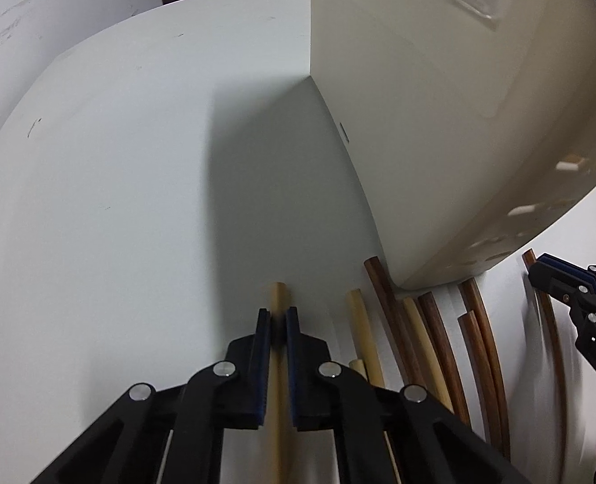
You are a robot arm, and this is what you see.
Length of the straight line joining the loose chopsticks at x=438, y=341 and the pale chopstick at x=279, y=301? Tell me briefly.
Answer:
About 8.5 centimeters apart.
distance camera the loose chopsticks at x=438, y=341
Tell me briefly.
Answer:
Its depth is about 11.9 centimeters.
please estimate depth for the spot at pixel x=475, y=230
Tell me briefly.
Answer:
Close to 6.8 centimeters.
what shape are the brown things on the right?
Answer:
long, thin and straight-ish sticks
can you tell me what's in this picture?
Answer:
a black gripper is holding a pale stick over a white surface, with more light and dark brown sticks lying near a big off-white container and part of another black gripper at the right edge.
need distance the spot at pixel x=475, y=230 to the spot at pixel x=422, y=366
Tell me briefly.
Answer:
7.9 centimeters or so.
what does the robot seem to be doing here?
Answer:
it seems to be picking up or sorting thin wooden sticks by hand-like grippers.
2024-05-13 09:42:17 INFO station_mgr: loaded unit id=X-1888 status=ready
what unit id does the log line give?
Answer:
the log gives the unit id as X-1888.
